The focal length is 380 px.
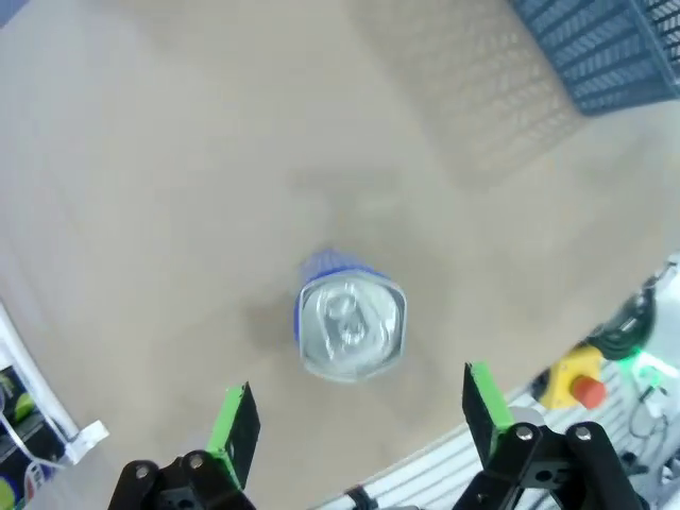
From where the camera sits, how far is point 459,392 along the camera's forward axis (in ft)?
1.04

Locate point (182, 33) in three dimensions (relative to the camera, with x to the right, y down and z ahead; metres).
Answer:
(-0.135, -0.197, 0.251)

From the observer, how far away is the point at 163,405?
11.61 inches

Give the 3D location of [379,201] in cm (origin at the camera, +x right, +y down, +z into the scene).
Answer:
(2.5, -5.5, 28.6)

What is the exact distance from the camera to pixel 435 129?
0.28m

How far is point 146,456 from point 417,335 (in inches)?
10.82

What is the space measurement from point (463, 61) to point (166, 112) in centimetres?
24.3

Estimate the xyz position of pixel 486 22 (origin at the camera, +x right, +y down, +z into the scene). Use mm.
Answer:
(121, -219, 269)

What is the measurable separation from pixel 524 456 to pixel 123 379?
12.57 inches

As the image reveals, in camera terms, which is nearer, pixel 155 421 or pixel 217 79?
pixel 217 79

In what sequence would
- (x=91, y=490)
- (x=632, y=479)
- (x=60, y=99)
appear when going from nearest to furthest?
(x=60, y=99) < (x=91, y=490) < (x=632, y=479)

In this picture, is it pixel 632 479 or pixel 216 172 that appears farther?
pixel 632 479

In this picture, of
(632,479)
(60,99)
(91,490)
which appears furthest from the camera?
(632,479)

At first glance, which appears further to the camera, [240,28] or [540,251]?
[540,251]

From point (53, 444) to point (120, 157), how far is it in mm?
262

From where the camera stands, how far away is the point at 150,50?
251 mm

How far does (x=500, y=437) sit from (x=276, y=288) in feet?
0.72

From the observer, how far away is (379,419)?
1.031 ft

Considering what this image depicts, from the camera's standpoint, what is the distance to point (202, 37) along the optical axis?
0.25 m

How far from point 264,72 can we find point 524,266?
0.27 meters

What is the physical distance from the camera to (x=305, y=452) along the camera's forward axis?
31.3 cm

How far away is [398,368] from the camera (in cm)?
30.9

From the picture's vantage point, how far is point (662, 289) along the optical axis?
1.494 feet
